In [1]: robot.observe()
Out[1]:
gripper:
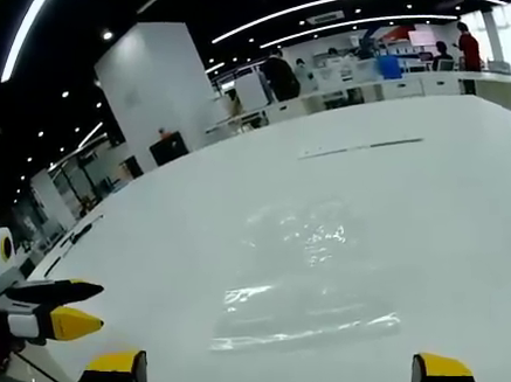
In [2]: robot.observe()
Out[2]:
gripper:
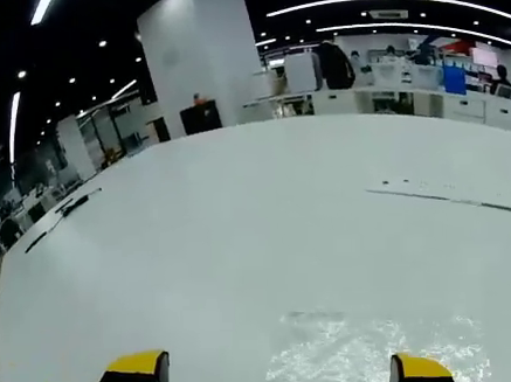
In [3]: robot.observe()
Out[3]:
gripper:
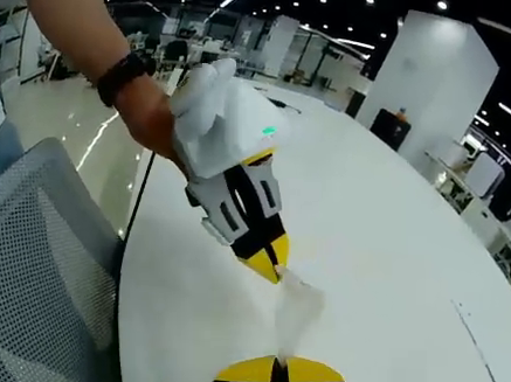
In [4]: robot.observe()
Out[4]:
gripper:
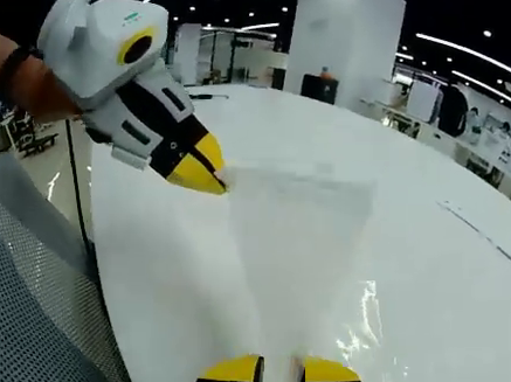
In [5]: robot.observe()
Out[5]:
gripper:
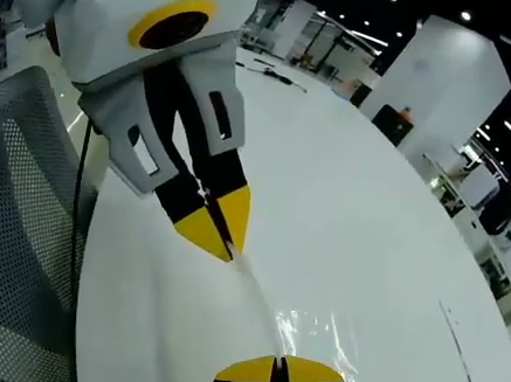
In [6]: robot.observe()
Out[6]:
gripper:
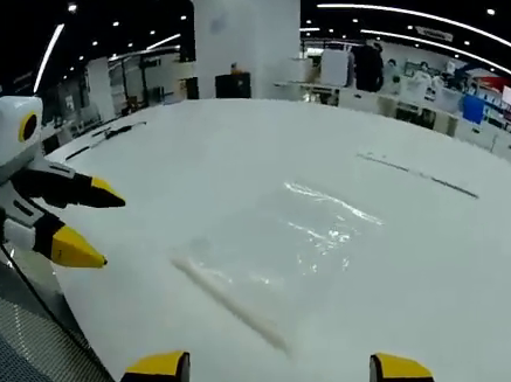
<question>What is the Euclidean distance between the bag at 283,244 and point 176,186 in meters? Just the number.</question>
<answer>0.24</answer>
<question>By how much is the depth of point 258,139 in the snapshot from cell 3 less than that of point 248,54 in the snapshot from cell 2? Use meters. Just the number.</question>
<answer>2.22</answer>
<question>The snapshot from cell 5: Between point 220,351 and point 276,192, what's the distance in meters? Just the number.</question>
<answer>0.25</answer>
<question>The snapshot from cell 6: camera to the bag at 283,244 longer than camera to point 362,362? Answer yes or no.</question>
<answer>Yes.</answer>
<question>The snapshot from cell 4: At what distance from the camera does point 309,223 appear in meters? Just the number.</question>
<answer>0.30</answer>
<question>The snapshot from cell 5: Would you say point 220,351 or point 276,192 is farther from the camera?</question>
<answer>point 276,192</answer>
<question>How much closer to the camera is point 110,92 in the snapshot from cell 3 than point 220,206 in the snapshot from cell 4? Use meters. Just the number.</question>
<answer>0.12</answer>
